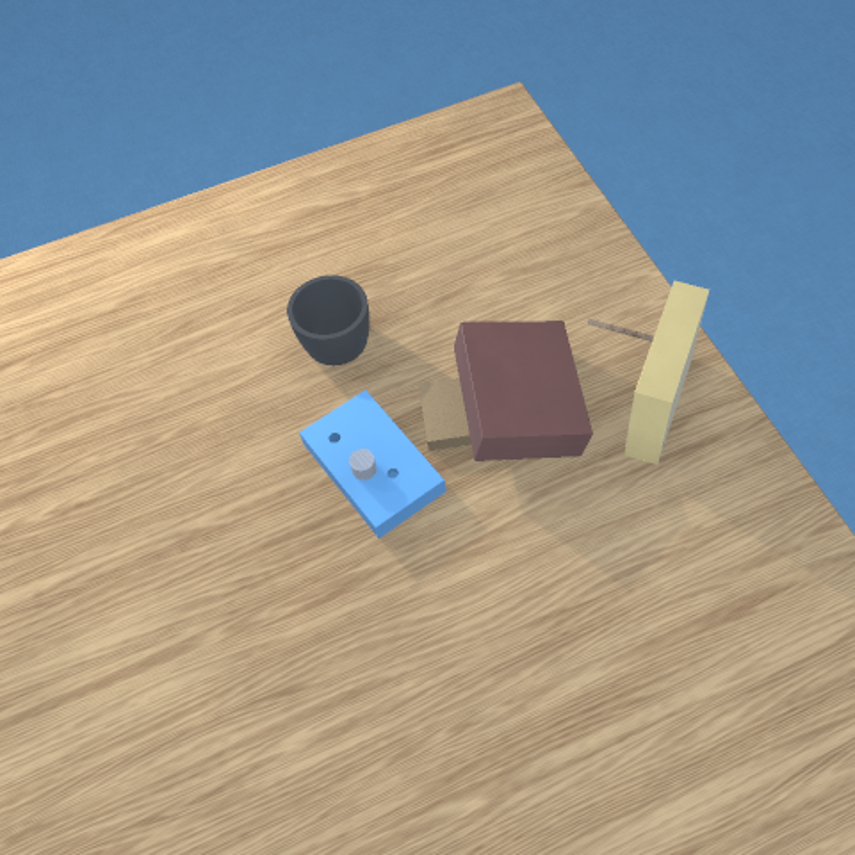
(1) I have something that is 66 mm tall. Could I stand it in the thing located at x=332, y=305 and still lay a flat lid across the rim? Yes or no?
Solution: no
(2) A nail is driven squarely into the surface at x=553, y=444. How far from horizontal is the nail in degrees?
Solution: approx. 1°
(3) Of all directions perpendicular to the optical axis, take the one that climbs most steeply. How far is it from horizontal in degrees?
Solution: approx. 32°
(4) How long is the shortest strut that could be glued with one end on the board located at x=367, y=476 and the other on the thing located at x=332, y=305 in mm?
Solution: approx. 40 mm
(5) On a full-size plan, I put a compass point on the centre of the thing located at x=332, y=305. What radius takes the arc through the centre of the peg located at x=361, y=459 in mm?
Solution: approx. 142 mm
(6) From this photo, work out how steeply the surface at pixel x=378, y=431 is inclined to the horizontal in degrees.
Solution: approx. 0°
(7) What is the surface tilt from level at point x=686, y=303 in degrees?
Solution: approx. 0°
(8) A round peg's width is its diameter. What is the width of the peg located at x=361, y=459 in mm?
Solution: approx. 19 mm
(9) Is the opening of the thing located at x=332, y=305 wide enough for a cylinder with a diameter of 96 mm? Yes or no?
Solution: no
